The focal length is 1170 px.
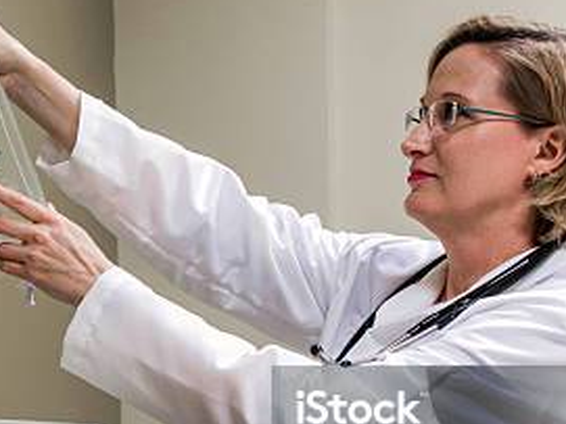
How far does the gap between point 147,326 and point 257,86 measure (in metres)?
1.42

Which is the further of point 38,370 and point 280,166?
point 280,166

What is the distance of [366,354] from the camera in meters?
1.52

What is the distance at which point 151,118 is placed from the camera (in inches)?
104

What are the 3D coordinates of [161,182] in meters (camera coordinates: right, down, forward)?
(-0.17, -0.04, 1.64)

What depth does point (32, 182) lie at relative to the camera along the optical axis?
131 cm

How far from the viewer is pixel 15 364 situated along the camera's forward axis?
6.59ft

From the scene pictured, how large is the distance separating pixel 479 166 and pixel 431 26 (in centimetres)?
114

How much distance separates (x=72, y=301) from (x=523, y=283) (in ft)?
1.80

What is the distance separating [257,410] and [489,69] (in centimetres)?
59

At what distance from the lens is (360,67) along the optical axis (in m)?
2.63

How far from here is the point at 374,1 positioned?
264cm

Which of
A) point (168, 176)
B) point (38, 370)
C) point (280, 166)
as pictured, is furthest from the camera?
point (280, 166)

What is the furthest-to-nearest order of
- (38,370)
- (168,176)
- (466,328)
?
(38,370), (168,176), (466,328)

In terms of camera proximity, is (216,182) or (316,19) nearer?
(216,182)

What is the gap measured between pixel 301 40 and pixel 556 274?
125 centimetres

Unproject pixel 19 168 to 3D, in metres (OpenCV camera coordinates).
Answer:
(-0.29, -0.05, 1.29)

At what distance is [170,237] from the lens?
167 cm

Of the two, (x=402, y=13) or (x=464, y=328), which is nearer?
(x=464, y=328)

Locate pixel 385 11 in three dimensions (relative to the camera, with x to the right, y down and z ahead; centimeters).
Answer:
(22, -44, 264)

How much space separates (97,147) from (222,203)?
225mm

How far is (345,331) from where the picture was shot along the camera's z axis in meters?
1.68

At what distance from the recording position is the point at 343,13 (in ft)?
8.68
